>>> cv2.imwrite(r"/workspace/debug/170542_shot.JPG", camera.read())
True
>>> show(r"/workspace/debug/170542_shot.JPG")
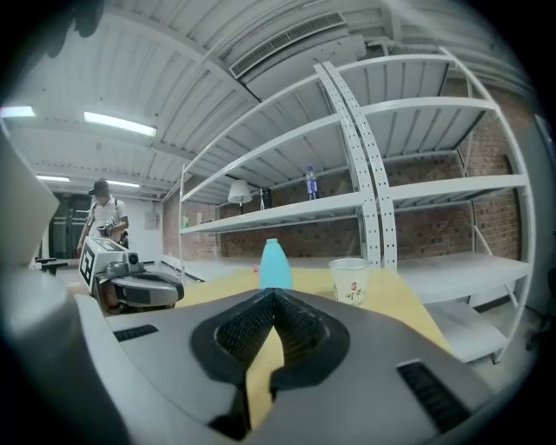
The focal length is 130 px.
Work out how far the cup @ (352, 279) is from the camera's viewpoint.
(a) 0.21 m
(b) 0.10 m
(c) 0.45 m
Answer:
(a)
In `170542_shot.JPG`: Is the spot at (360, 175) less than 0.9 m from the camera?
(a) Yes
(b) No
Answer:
(a)
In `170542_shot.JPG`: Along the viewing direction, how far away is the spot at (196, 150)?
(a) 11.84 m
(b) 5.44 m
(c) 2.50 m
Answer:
(c)
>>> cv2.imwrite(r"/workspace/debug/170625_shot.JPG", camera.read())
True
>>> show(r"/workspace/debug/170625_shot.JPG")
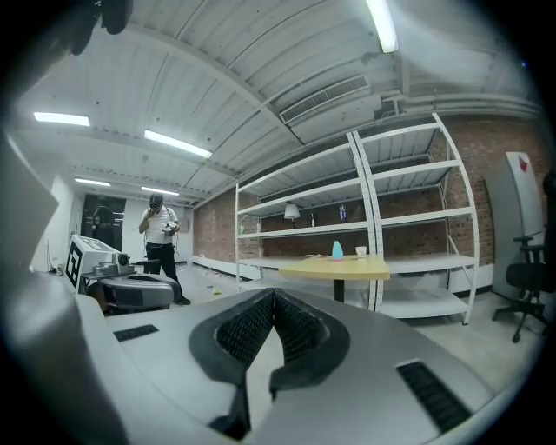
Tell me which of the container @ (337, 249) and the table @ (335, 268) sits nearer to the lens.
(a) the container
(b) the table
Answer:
(b)
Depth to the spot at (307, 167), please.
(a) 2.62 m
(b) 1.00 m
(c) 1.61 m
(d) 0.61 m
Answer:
(c)
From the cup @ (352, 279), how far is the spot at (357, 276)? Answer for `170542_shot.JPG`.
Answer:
0.01 m
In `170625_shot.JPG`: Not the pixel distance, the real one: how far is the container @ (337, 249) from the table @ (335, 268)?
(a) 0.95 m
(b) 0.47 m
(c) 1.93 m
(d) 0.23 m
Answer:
(d)
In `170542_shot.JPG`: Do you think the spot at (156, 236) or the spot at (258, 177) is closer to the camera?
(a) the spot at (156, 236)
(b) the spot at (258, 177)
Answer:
(b)
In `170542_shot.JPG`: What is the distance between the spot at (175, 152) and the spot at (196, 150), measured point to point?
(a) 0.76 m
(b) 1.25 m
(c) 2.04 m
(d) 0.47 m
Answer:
(d)
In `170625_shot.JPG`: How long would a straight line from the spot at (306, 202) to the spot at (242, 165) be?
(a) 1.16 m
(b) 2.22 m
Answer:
(b)
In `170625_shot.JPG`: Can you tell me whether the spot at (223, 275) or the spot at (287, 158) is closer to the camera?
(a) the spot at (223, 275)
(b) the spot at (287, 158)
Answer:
(b)
